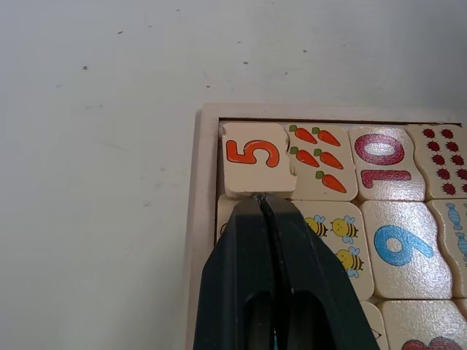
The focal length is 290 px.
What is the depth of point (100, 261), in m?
0.104
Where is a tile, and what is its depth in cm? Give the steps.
Location: (411, 270)
Endpoints: (399, 201), (415, 298)
Span in the image = √((415 - 399)² + (298 - 201)²) = 98 px
Physical span ≈ 3.5 cm
Depth = focal length × physical span / span in the image = 290 × 3.5 / 98 = 10.4 cm
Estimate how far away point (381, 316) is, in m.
0.094
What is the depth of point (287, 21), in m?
0.167
